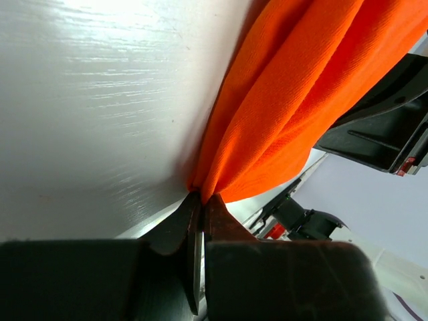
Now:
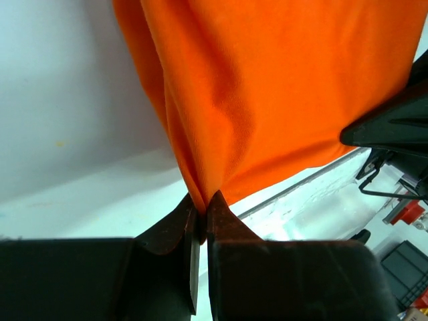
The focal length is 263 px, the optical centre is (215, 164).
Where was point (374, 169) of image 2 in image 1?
[262, 223]
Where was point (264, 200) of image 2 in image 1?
hidden
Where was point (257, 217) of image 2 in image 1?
hidden
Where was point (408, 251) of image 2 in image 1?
hidden
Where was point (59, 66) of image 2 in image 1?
hidden
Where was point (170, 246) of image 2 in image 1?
on the gripper
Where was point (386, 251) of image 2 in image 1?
hidden
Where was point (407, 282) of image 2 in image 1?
hidden
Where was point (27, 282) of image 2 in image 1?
on the gripper
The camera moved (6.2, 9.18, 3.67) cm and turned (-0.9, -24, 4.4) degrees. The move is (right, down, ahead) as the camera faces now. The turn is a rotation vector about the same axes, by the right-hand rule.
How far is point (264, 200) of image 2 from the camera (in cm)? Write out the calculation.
Match in image 1: hidden, so can't triangulate
Depth by eye ≈ 30.6 cm
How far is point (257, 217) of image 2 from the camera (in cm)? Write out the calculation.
Match in image 1: hidden, so can't triangulate
Depth by eye ≈ 32.0 cm
